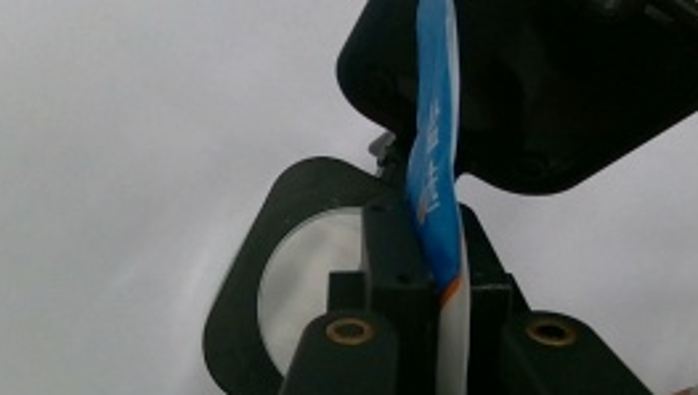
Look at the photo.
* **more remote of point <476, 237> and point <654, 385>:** Point <654, 385>
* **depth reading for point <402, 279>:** 9 centimeters
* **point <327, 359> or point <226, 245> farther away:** Point <226, 245>
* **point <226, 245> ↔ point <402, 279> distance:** 16 centimeters
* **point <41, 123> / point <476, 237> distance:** 20 centimeters
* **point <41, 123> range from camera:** 23 centimeters
